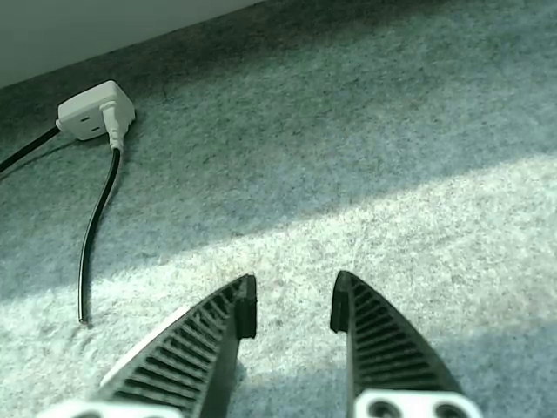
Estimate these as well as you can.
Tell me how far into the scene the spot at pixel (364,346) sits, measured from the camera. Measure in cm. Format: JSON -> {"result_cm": 9.6}
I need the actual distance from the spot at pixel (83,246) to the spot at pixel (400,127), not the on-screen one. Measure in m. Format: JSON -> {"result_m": 0.198}
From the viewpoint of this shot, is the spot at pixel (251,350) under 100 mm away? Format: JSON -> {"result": false}
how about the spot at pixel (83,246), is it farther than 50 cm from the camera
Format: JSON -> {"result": false}
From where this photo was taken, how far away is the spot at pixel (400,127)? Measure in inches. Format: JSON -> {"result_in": 9.0}
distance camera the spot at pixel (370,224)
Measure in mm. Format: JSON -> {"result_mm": 197}
